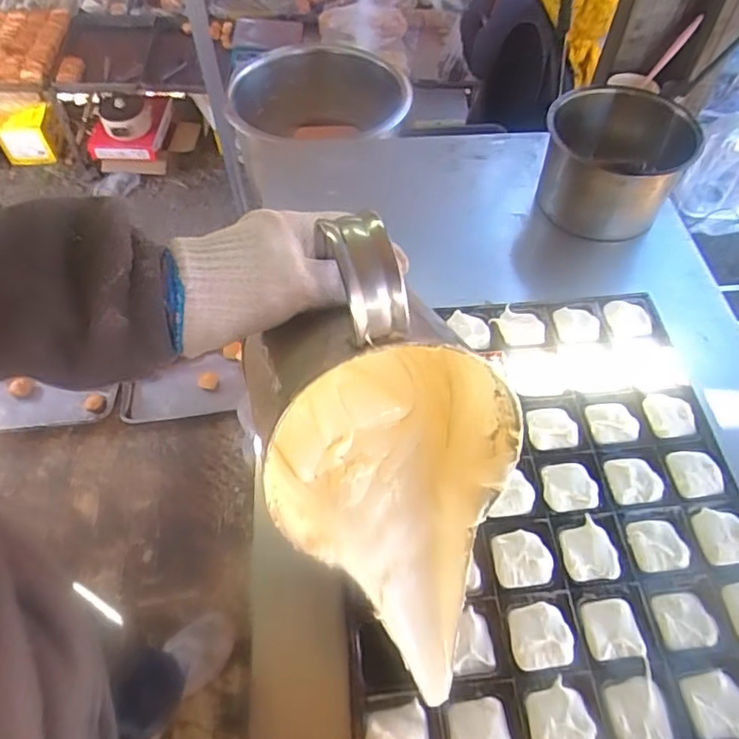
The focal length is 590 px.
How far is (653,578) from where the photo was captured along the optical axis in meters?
0.53

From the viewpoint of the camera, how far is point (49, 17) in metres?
2.29

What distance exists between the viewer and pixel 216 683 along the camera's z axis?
43.98 inches

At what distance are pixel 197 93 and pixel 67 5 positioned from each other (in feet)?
1.84

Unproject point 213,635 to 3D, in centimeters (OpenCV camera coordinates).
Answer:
(-29.1, 49.7, 110.1)

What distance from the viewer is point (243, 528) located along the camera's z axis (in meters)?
1.32

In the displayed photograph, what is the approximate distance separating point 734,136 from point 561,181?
1.67 metres

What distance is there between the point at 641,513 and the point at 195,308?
0.45 metres

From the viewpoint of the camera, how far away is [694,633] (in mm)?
500

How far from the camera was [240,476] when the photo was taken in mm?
1369

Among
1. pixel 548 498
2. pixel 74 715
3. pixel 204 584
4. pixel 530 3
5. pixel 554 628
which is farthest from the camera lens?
pixel 530 3

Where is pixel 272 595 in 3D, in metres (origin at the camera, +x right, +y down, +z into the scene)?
(-0.123, 0.286, 0.746)

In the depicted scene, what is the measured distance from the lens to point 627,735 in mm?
461

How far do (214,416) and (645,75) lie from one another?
1093mm

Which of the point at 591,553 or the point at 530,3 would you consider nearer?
the point at 591,553

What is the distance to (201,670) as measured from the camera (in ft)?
3.52

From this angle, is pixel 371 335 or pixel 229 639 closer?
pixel 371 335

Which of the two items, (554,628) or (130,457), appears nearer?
(554,628)

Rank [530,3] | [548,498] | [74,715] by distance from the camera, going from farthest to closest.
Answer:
[530,3] > [548,498] > [74,715]

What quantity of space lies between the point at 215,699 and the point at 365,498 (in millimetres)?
922

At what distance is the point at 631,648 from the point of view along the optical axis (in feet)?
1.61

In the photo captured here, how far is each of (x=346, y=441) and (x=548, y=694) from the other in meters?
0.27

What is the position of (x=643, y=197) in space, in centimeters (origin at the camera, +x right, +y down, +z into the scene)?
(34.8, -21.9, 74.9)
